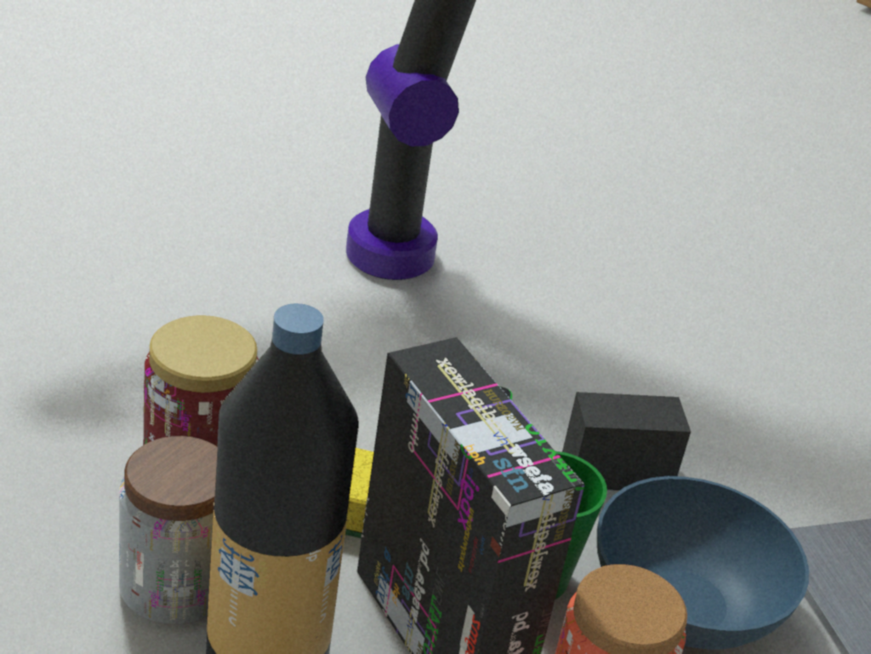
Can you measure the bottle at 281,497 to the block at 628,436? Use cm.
41
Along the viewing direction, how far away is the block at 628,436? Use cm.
121
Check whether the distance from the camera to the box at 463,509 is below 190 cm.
Yes.
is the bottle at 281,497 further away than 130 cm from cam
No.
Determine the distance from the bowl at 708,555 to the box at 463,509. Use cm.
32
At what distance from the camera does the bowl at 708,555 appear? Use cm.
118
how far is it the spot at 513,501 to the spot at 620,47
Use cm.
123
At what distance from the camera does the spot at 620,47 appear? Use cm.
200
